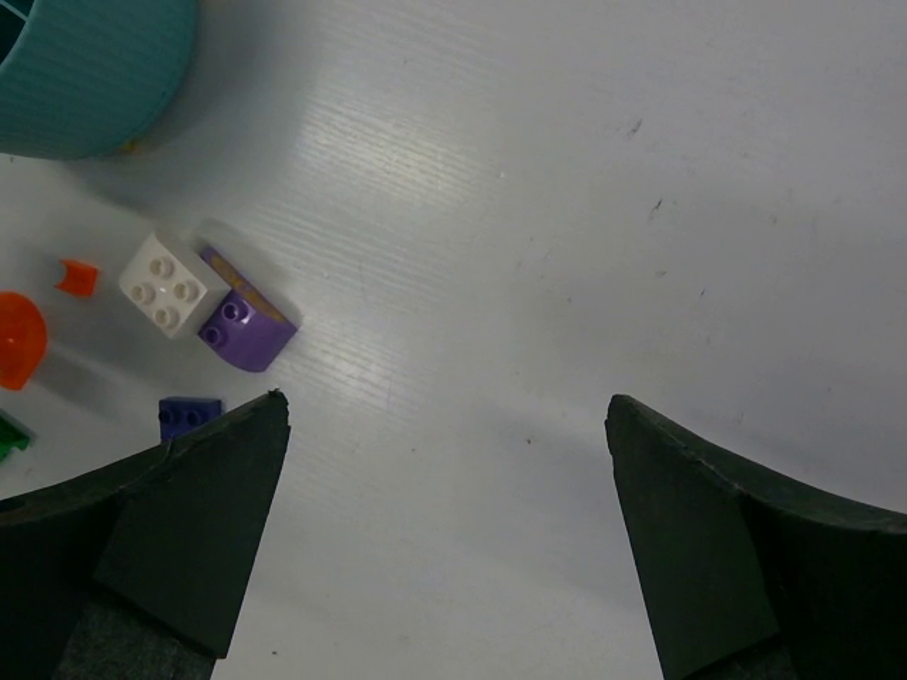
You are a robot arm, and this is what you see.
forward distance from the jaw tips along the gripper's axis to the teal bowl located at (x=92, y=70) ... 139 millimeters
the teal bowl lateral position vs fingertips ... left: 143 millimeters
